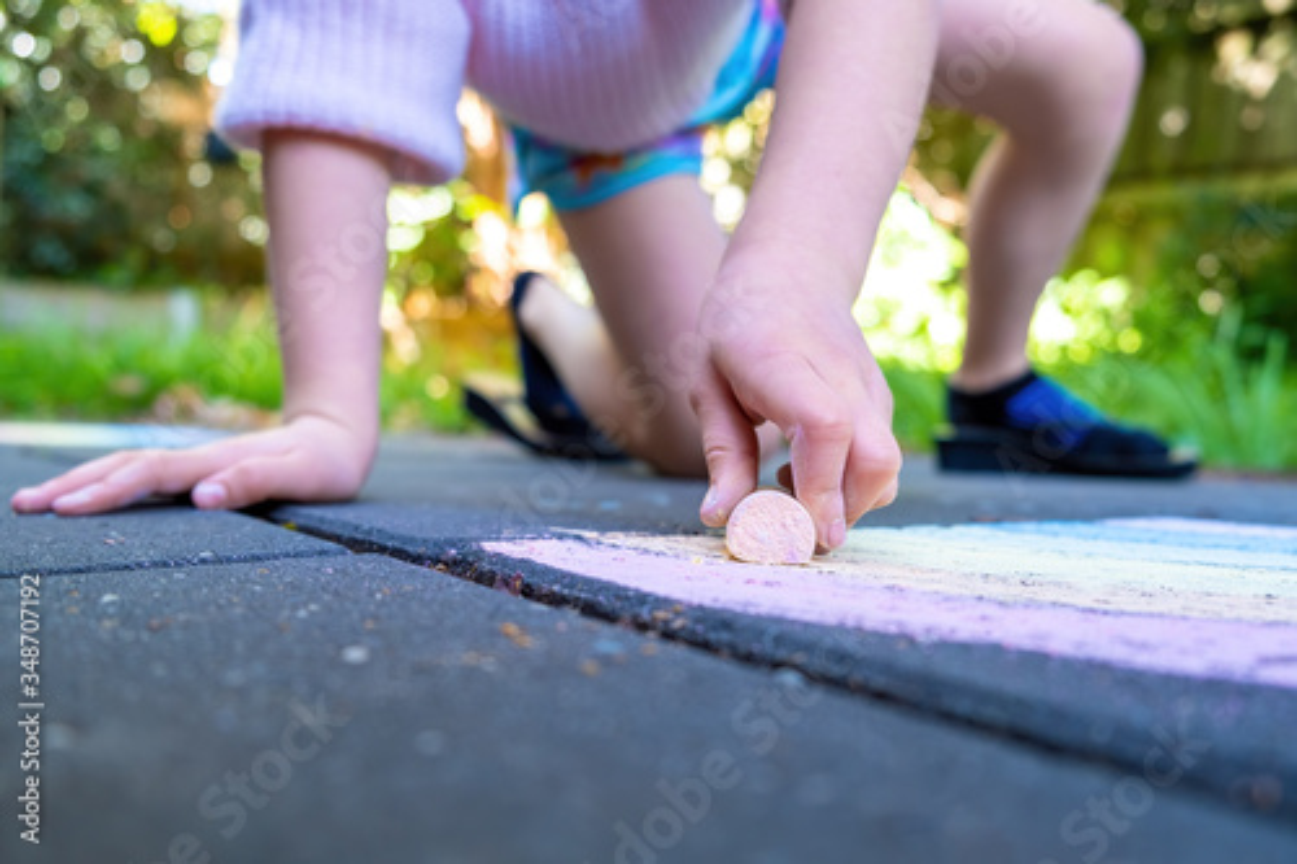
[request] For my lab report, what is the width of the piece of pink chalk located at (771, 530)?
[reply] 0.025 m.
